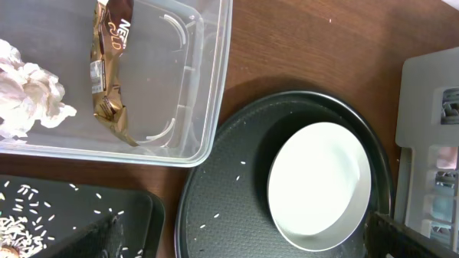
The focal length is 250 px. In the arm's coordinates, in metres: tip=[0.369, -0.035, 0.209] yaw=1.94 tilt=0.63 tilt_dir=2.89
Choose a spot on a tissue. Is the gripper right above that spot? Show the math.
Tissue: at (31, 89)
Where the gripper would land: (173, 172)
Gap right in the image ≈ -0.123 m
Gap up in the image ≈ 0.078 m
Image right, in the arm's axes = (cos(yaw), sin(yaw)) = (cos(1.94), sin(1.94)) = (-0.361, 0.933)
Image up, in the arm's axes = (-sin(yaw), cos(yaw)) = (-0.933, -0.361)
Move = gap right * image right + gap up * image up = -0.123 * (-0.361, 0.933) + 0.078 * (-0.933, -0.361) = (-0.028, -0.143) m
Target = tip + move = (0.369, -0.035) + (-0.028, -0.143) = (0.341, -0.178) m
Length of the move = sqrt((-0.028)^2 + (-0.143)^2) = 0.146 m
Lined up (within 0.02 m)? 0.146 >= 0.02, so no
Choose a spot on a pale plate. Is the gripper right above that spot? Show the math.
Pale plate: at (319, 186)
Where the gripper would land: (173, 172)
Gap right in the image ≈ 0.215 m
Gap up in the image ≈ -0.029 m
Image right, in the arm's axes = (cos(yaw), sin(yaw)) = (cos(1.94), sin(1.94)) = (-0.361, 0.933)
Image up, in the arm's axes = (-sin(yaw), cos(yaw)) = (-0.933, -0.361)
Move = gap right * image right + gap up * image up = 0.215 * (-0.361, 0.933) + (-0.029) * (-0.933, -0.361) = (-0.051, 0.211) m
Target = tip + move = (0.369, -0.035) + (-0.051, 0.211) = (0.318, 0.176) m
Length of the move = sqrt((-0.051)^2 + 0.211^2) = 0.217 m
Lined up (within 0.02 m)? 0.217 >= 0.02, so no
